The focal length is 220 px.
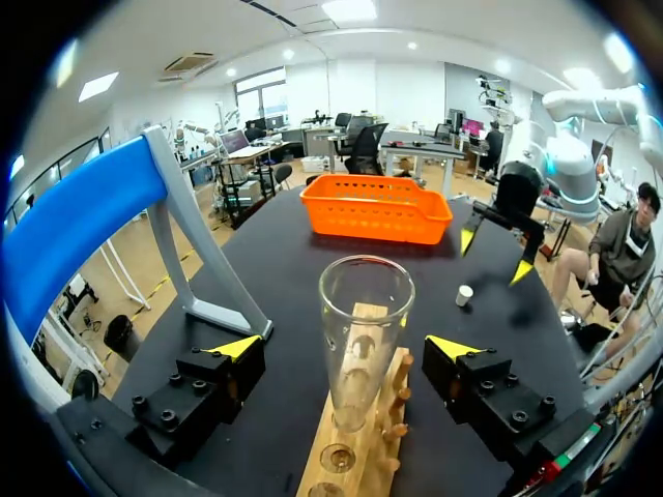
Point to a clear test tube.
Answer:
[361,310]

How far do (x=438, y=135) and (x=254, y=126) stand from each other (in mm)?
4124

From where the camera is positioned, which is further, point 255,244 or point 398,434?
point 255,244

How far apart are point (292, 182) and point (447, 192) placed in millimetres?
2270

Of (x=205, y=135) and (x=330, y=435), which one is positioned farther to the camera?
(x=205, y=135)

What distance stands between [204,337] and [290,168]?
1890 mm

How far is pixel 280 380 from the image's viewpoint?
0.22m

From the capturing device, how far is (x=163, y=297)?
1.33 m

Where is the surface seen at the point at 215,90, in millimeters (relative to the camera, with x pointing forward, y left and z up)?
(3710, 3276, 4367)

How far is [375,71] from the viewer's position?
11.516 ft

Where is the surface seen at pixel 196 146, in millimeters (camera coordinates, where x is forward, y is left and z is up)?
(2416, 2169, 1671)

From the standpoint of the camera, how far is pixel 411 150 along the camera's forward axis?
4.783ft

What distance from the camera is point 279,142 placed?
78.62 inches

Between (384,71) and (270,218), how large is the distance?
16.746 feet

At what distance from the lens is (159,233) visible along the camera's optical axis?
19.1cm

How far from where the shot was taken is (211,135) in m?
1.90

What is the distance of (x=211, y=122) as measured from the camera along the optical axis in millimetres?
3933

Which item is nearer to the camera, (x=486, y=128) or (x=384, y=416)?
(x=384, y=416)
